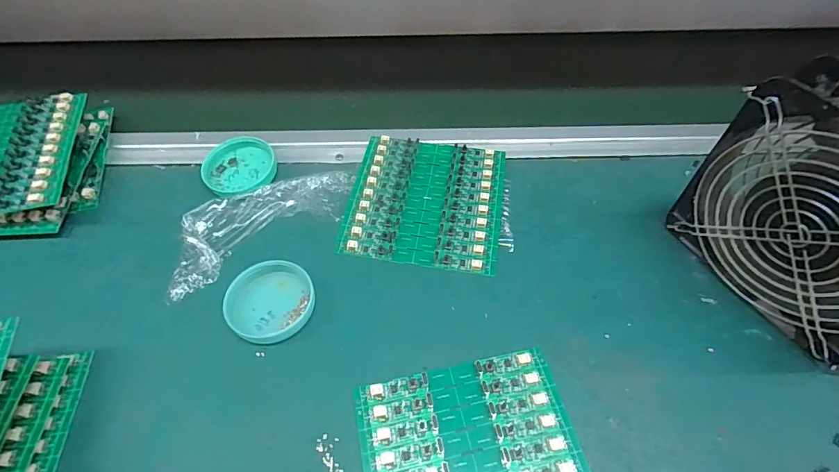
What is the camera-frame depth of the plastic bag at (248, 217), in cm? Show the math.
Edges: (174, 269), (355, 177)
Real size across the line of sight ≈ 17.5 cm
Apparent size = √((355 − 174)² + (269 − 177)²) = 203 px
Focal length ≈ 430 px
Depth = focal length × real size / apparent size = 430 × 17.5 / 203 = 37.1 cm
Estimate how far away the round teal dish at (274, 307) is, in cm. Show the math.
Edges: (222, 302), (315, 302)
Real size across the line of sight ≈ 7.1 cm
Apparent size = 315 − 222 = 93 px
Depth = focal length × real size / apparent size = 430 × 7.1 / 93 = 32.8 cm
